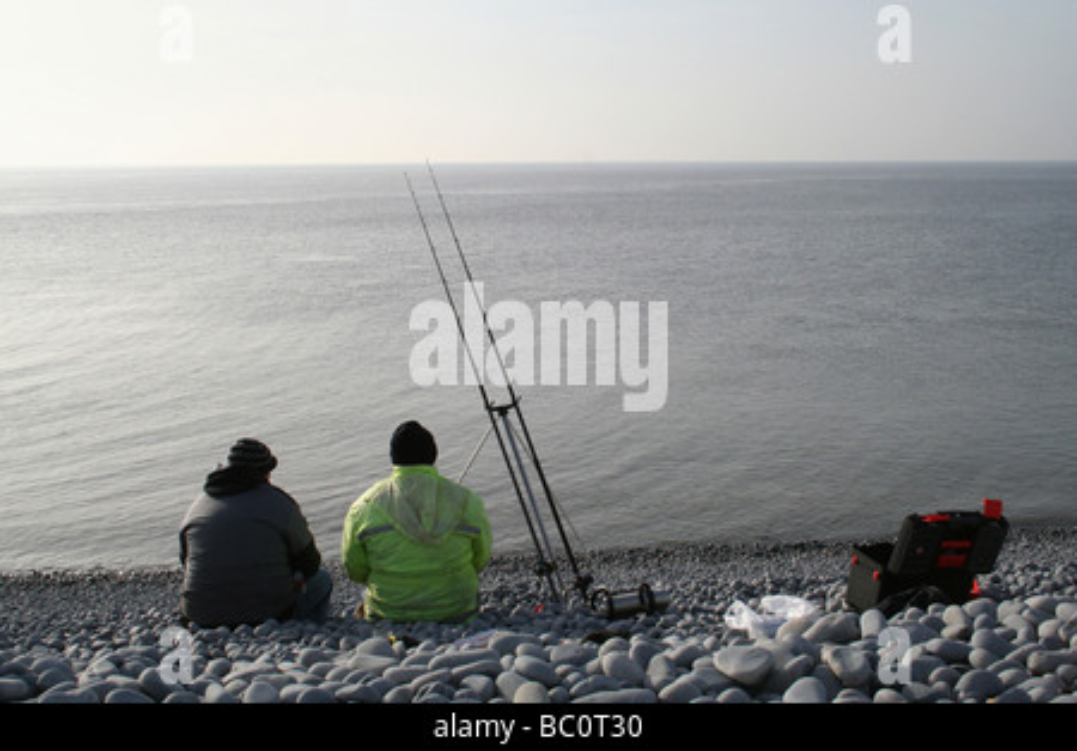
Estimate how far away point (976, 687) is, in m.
3.953
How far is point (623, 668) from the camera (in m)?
4.133
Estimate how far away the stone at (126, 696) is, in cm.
379.3
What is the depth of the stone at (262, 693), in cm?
388.5
